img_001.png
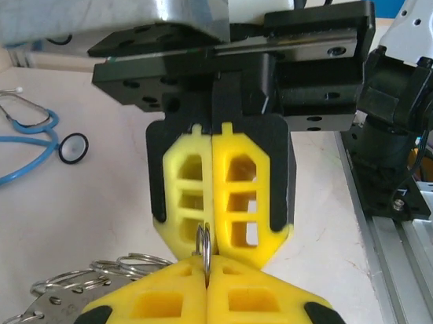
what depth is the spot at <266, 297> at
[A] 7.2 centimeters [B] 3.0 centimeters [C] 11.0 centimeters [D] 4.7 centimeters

[A]

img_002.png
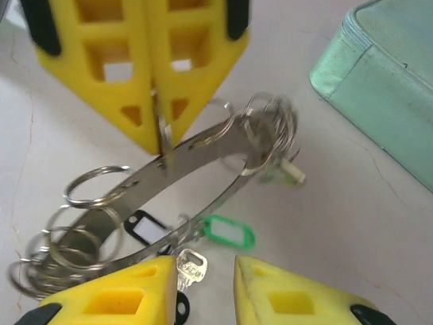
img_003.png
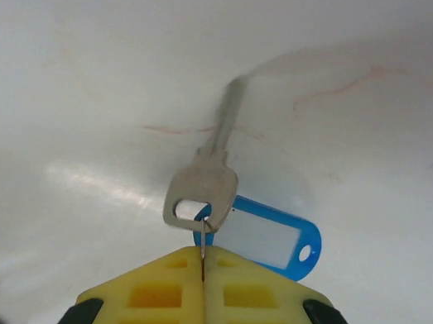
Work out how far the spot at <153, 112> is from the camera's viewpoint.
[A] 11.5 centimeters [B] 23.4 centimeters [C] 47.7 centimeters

[A]

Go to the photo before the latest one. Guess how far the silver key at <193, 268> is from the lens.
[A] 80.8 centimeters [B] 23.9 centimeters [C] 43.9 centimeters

[B]

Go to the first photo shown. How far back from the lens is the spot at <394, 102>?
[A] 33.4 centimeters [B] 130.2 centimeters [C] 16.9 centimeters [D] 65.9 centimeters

[A]

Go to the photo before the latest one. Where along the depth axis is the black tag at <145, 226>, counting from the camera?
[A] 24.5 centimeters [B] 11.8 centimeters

[A]

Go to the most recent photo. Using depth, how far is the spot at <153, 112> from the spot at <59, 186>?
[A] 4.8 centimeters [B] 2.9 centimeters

[A]

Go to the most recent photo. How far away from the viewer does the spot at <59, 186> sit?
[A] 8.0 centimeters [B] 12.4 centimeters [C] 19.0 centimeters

[B]

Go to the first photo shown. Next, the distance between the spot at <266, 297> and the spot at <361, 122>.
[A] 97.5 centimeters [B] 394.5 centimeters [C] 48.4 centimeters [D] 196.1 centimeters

[C]

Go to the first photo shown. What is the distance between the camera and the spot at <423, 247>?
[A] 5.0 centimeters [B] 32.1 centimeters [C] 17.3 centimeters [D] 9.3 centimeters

[B]

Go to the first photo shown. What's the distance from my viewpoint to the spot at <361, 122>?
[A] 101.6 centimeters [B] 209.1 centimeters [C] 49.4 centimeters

[C]

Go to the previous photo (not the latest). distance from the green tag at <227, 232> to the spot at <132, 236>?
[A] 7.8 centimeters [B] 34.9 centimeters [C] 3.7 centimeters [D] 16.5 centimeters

[A]

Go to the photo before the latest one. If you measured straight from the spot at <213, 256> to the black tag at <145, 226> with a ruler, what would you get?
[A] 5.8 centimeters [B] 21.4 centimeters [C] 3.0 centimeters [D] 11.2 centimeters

[A]

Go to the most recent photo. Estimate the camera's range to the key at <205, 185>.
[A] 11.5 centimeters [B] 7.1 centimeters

[A]

